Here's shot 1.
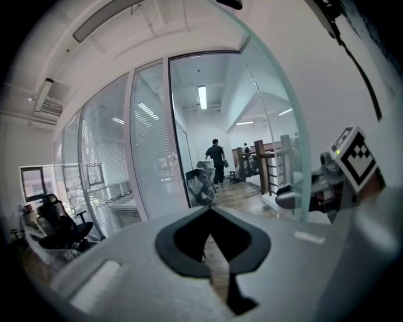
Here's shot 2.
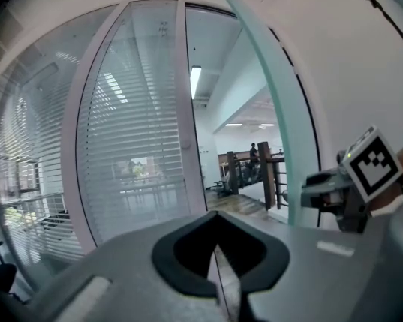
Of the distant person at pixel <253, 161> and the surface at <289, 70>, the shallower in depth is the surface at <289, 70>.
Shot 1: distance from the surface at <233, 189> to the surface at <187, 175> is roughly 1.54 meters
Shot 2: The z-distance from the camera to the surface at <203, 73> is 2.55 meters.
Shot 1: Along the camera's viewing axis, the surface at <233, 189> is 2.65 meters out.
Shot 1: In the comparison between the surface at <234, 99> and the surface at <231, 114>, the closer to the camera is the surface at <234, 99>.
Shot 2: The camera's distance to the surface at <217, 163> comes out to 3.99 meters.
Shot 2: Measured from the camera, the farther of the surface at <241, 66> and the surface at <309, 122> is the surface at <241, 66>.
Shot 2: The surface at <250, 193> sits 2.73 meters from the camera.
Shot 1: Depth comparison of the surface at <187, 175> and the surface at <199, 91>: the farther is the surface at <199, 91>.
